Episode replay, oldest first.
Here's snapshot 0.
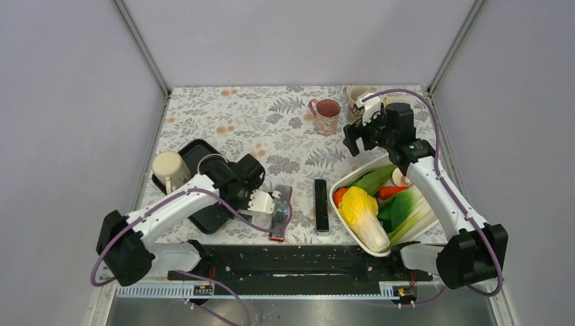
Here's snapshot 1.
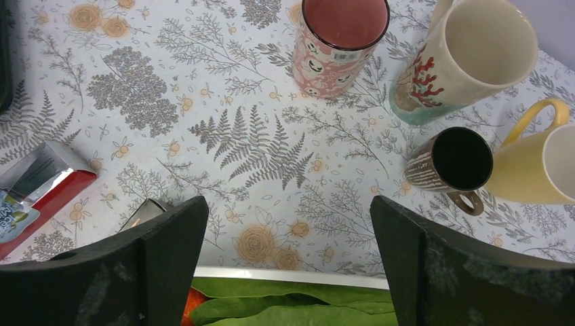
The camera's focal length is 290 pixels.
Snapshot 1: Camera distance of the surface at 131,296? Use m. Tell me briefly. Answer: 0.08 m, roughly.
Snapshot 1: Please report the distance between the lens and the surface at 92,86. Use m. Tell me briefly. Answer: Looks like 0.36 m.
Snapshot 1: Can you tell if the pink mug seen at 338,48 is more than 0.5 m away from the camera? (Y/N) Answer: N.
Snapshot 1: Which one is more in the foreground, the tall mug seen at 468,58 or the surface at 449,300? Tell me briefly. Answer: The surface at 449,300 is nearer the lens.
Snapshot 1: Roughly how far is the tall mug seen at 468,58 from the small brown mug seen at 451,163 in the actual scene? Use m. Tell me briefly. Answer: About 0.12 m, straight-line.
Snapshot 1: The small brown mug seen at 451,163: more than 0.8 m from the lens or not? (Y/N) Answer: N.
